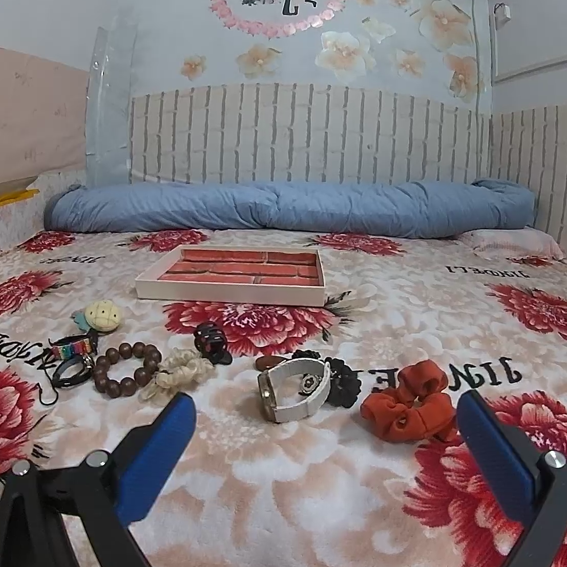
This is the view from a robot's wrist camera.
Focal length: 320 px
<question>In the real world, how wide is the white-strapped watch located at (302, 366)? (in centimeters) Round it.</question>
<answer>7 centimeters</answer>
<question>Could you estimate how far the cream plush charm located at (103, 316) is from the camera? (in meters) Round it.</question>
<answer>0.36 meters</answer>
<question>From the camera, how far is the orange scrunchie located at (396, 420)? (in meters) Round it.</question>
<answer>0.24 meters</answer>
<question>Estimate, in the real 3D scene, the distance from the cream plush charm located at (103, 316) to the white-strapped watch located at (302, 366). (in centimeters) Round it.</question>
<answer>29 centimeters</answer>
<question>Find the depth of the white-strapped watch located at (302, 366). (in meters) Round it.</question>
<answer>0.32 meters</answer>
